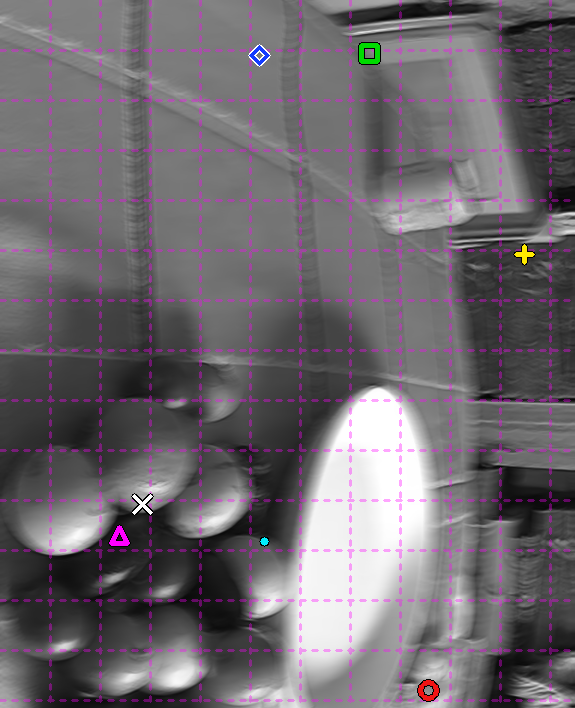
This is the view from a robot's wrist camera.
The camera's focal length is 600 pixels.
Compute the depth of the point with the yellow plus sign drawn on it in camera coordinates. 1450 millimeters
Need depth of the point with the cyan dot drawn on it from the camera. 296 millimeters
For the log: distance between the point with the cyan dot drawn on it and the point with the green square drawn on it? 1531 millimeters
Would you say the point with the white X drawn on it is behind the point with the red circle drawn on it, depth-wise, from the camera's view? no
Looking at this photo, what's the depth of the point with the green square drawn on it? 1493 millimeters
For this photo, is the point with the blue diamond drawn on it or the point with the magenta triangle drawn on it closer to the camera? the point with the magenta triangle drawn on it
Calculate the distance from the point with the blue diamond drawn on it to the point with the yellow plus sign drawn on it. 1220 millimeters
